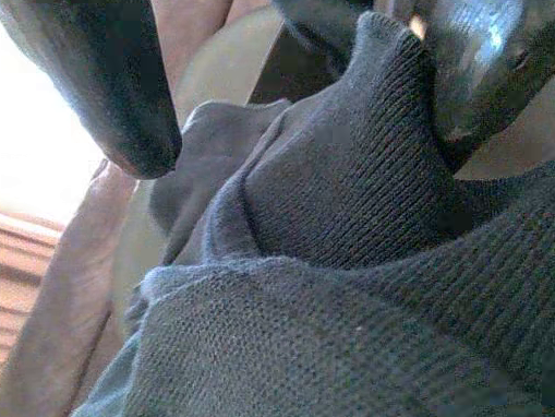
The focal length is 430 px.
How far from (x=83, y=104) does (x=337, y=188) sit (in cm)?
4.5

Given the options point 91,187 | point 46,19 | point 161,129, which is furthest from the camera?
point 91,187

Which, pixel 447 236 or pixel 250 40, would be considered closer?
pixel 447 236

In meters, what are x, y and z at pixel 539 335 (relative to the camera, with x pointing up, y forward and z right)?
(-0.016, 0.055, 0.033)

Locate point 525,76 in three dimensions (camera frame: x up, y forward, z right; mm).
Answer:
(19, 62, 36)

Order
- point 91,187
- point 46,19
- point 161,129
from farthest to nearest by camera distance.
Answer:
1. point 91,187
2. point 161,129
3. point 46,19

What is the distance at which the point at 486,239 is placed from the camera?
61 mm

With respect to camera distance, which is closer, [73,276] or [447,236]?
[447,236]

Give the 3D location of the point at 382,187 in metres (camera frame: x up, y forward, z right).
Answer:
(0.004, 0.072, 0.017)

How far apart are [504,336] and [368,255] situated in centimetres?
2.4

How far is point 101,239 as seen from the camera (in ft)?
2.776

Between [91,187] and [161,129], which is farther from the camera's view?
[91,187]

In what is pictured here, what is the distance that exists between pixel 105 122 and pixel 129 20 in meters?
0.019

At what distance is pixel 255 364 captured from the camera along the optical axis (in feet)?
0.201

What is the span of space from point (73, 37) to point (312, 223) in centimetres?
4.9

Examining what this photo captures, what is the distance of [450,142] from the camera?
2.97 inches

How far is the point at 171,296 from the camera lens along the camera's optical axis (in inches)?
2.89

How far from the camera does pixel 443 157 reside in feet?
0.260

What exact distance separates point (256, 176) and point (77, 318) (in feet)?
2.884

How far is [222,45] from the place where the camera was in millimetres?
388

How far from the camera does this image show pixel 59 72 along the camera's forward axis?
64 mm

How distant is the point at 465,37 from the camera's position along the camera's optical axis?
0.215ft
